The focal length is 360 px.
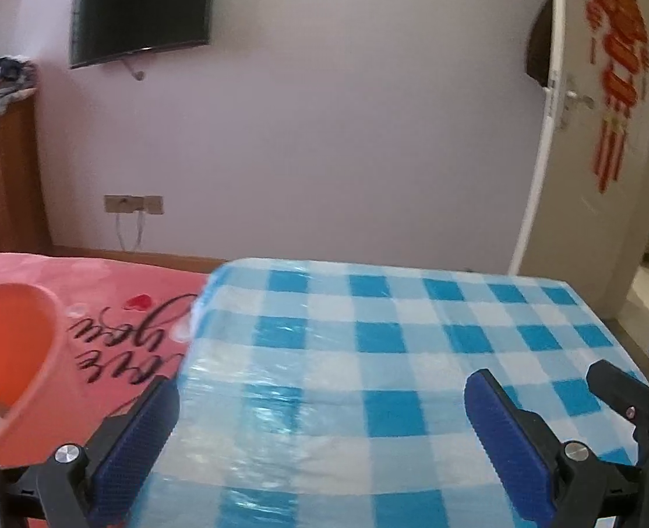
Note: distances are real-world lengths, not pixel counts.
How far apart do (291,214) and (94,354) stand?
1.142 m

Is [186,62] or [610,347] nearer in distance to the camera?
[610,347]

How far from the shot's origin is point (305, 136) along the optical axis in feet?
4.475

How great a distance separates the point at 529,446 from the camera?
6.8 cm

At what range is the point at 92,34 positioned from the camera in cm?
107.3

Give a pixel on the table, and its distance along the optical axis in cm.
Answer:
(385, 339), 39.6 cm

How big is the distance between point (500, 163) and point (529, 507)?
5.088 feet

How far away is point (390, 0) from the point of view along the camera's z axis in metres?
1.087

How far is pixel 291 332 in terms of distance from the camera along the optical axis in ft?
1.294

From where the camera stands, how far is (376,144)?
1365 mm

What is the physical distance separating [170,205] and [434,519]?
63.21 inches

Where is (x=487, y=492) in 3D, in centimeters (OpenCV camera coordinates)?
(13.3, 18.3, 22.4)

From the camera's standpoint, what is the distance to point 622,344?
1332 millimetres

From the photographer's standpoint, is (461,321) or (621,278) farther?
(621,278)

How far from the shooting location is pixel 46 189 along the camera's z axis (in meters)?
1.493

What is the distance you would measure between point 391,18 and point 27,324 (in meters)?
1.434

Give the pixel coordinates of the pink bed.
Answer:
(123,304)

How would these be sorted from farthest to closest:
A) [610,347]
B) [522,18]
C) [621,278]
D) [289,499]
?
[621,278] → [522,18] → [610,347] → [289,499]

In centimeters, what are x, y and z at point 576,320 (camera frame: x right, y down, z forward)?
(39.1, 8.3, 45.0)
